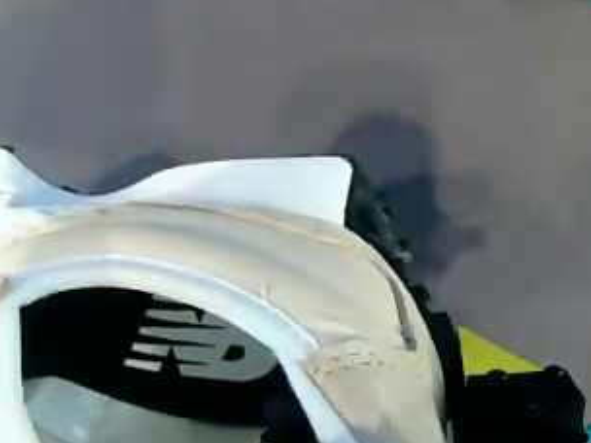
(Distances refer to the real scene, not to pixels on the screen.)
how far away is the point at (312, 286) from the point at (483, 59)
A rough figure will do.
roughly 23cm

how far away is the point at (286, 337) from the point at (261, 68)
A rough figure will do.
roughly 23cm

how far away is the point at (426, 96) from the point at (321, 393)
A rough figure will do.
roughly 23cm

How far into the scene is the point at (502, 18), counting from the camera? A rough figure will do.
roughly 23cm

